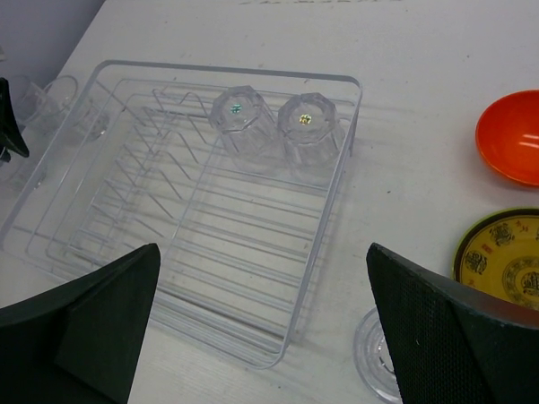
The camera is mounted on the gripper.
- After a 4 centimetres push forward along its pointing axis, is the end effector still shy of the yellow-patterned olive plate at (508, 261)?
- Yes.
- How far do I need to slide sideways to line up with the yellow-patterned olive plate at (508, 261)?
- 249 millimetres to the right.
